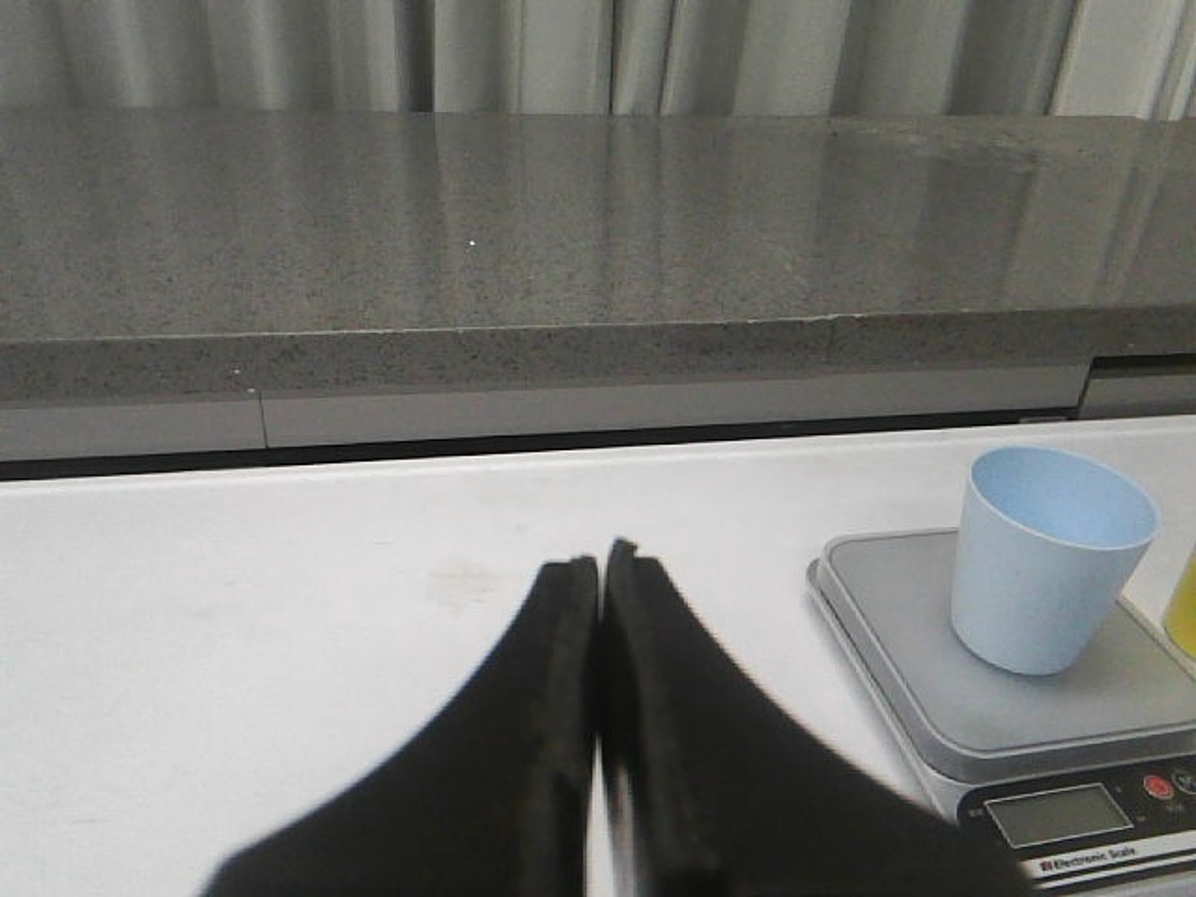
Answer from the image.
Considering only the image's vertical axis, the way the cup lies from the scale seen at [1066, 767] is up.
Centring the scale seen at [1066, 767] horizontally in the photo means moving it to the left.
